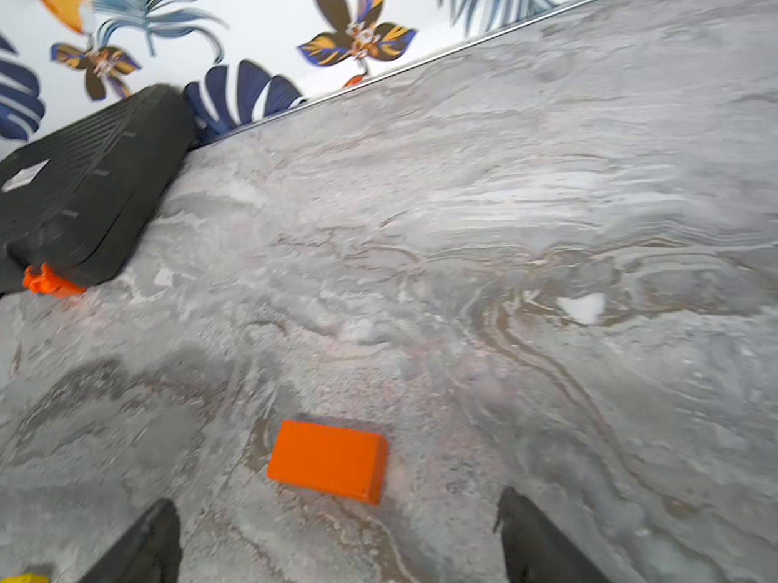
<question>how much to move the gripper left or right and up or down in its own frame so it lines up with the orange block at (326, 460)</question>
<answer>left by 1 cm, down by 8 cm</answer>
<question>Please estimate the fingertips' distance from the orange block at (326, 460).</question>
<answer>~12 cm</answer>
